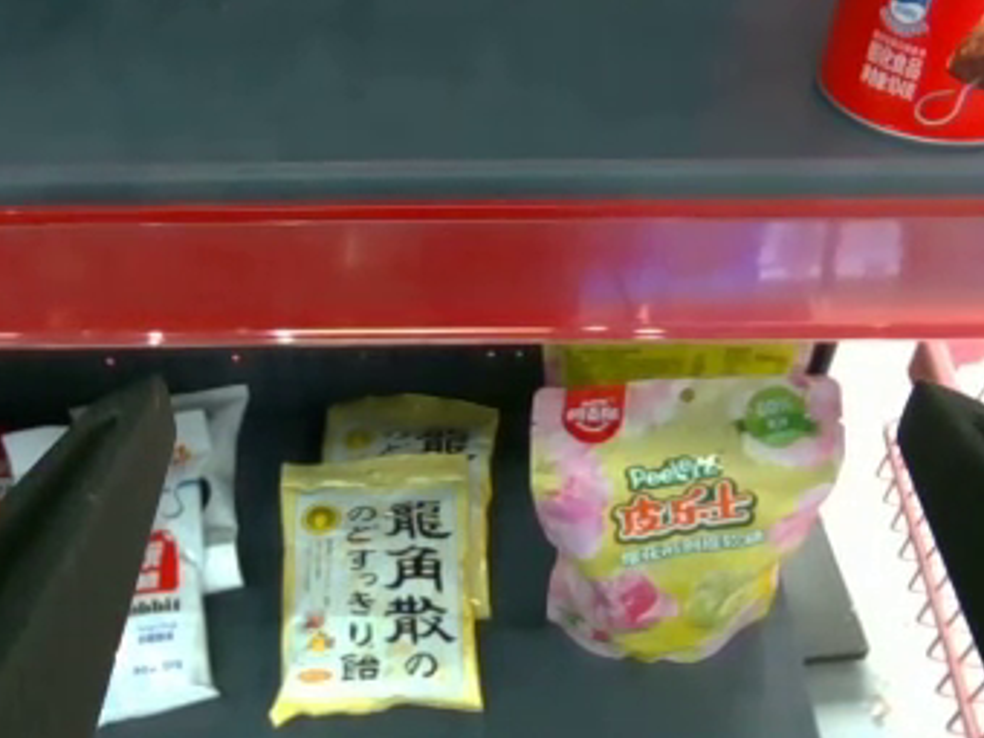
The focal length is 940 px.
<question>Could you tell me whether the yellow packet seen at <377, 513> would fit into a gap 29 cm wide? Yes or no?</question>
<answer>Yes.</answer>
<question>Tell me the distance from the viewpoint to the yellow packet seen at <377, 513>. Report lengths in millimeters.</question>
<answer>About 671 mm.</answer>
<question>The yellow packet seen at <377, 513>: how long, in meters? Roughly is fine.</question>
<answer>Approximately 0.18 m.</answer>
